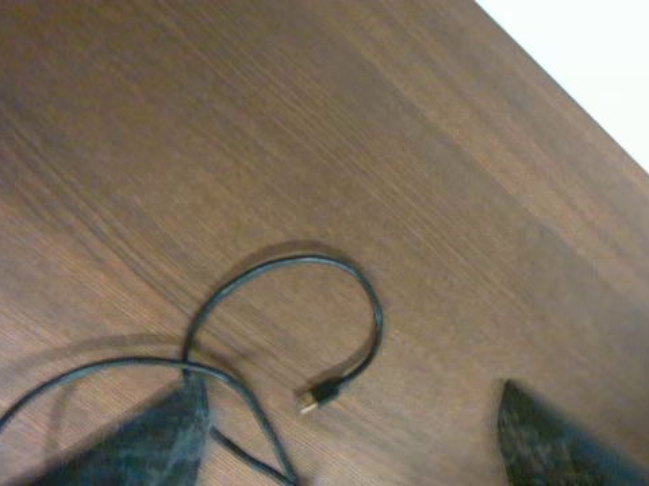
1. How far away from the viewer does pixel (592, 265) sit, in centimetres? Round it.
42 centimetres
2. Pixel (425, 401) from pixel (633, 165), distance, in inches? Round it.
14 inches
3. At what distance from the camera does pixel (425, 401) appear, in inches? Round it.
14 inches
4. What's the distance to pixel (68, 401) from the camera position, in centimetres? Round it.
30 centimetres
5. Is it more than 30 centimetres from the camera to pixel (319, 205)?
yes
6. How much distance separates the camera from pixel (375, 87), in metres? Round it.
0.40 metres
